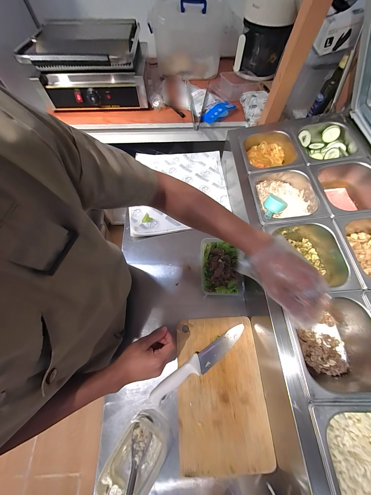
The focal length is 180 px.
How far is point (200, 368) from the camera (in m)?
0.419
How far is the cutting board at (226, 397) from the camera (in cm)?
42.8
